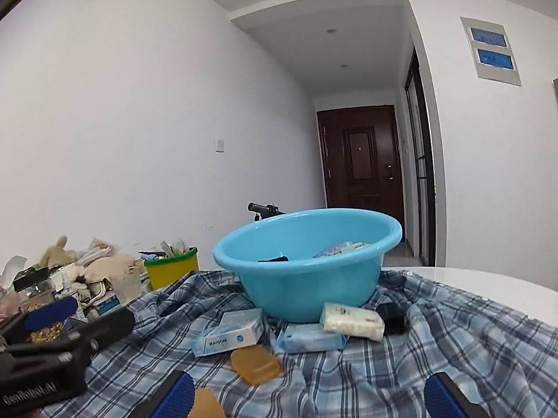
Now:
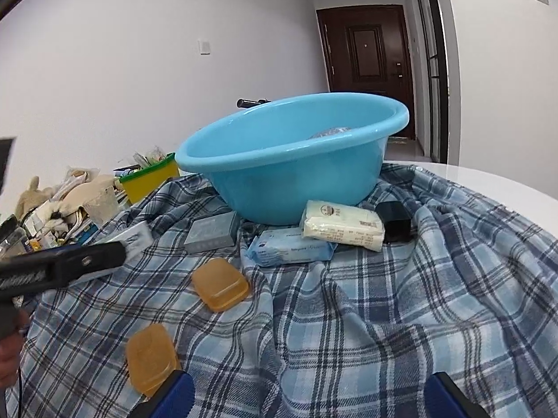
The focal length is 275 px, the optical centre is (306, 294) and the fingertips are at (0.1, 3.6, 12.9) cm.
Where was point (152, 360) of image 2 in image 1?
[201, 414]
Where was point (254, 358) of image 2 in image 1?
[294, 413]
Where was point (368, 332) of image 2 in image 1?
[378, 394]
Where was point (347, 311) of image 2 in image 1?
[361, 381]
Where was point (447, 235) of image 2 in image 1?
[432, 325]
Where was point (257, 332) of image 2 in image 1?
[297, 394]
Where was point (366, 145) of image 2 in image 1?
[370, 260]
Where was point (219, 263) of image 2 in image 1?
[254, 348]
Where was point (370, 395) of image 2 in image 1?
out of view
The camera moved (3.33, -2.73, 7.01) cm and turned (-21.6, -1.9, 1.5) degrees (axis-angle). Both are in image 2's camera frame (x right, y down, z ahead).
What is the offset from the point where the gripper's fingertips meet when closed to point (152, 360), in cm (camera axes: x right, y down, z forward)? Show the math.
Same point in image 1: (201, 414)
Lens distortion: too large to triangulate
Depth ~ 18.1 cm
Right of the camera ~ -11.8 cm
Down from the camera ~ 5.0 cm
Offset = (right, down, depth) - fingertips = (-11.8, 5.0, 18.1) - (0.1, 3.6, 12.9) = (-11.9, 1.4, 5.2) cm
Between the fingers? no
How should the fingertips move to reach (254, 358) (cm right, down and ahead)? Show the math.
Same point in image 1: (294, 413)
Lens distortion: too large to triangulate
Depth ~ 18.1 cm
Right of the camera ~ -3.6 cm
Down from the camera ~ 4.3 cm
Offset = (right, down, depth) - fingertips = (-3.6, 4.3, 18.1) - (0.1, 3.6, 12.9) = (-3.7, 0.7, 5.2) cm
Between the fingers? no
